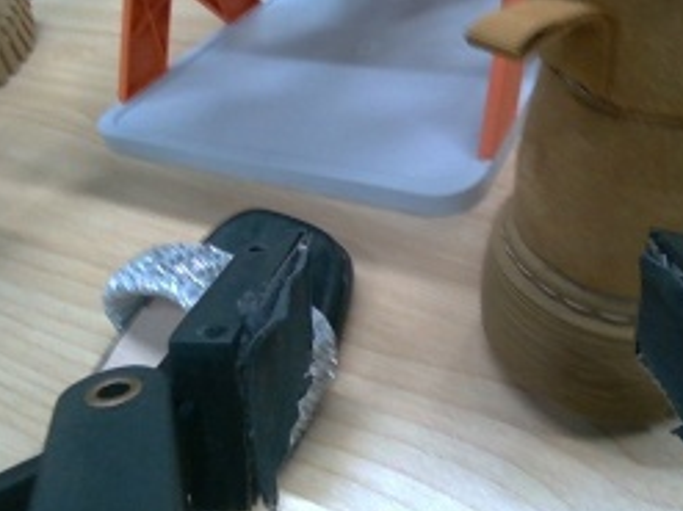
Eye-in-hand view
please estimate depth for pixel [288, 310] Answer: The distance between the lens and pixel [288, 310] is 3.4 inches.
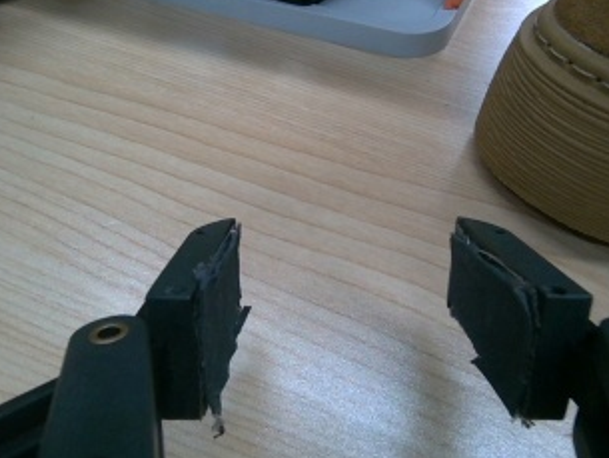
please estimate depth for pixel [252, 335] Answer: The distance between the lens and pixel [252, 335] is 4.8 inches.
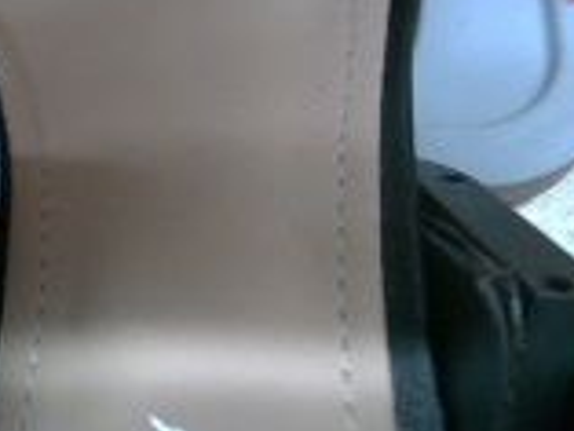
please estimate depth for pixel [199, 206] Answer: The distance between the lens and pixel [199, 206] is 3.2 inches.
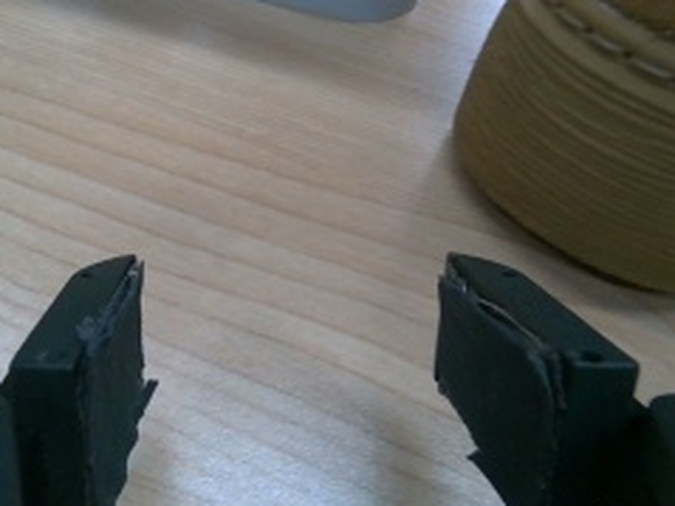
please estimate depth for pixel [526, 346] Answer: The distance between the lens and pixel [526, 346] is 3.0 inches.
